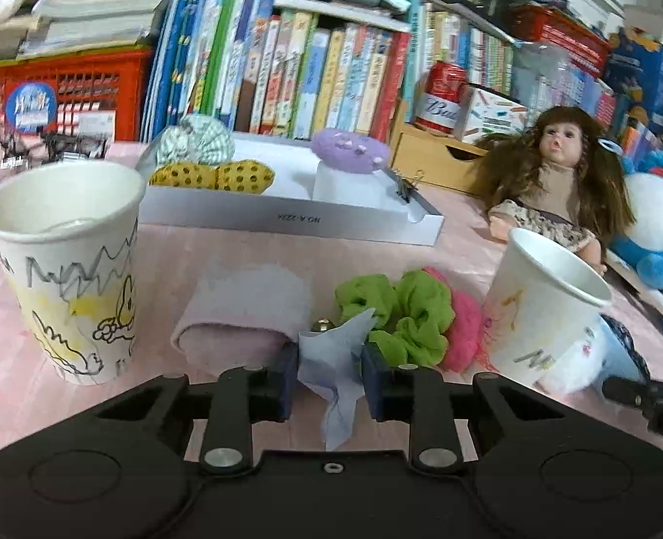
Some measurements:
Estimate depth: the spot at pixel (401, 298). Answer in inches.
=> The spot at pixel (401, 298) sits about 8.8 in away.
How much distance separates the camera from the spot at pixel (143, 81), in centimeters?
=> Close to 39.8 cm.
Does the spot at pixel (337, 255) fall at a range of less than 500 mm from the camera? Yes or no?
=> yes
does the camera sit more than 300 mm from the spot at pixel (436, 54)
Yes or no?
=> yes
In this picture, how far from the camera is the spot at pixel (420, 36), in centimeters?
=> Approximately 48.5 cm.
